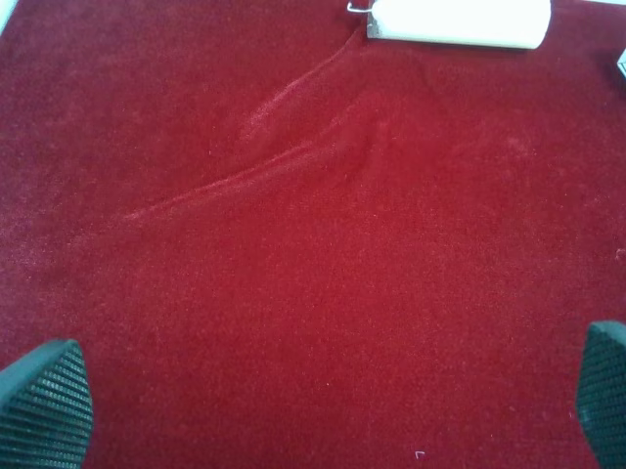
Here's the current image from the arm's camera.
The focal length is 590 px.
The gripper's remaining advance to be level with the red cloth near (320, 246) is 28 cm.
